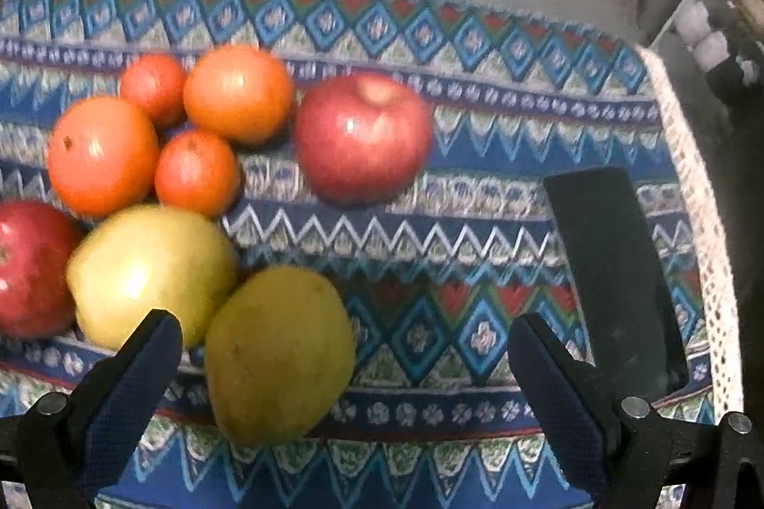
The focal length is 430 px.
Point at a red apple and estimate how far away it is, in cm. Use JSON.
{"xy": [361, 127], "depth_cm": 19.4}
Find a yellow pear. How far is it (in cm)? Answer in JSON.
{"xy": [150, 257], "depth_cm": 16.0}
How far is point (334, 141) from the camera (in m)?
0.197
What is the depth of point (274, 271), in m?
0.178
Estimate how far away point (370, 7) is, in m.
0.288
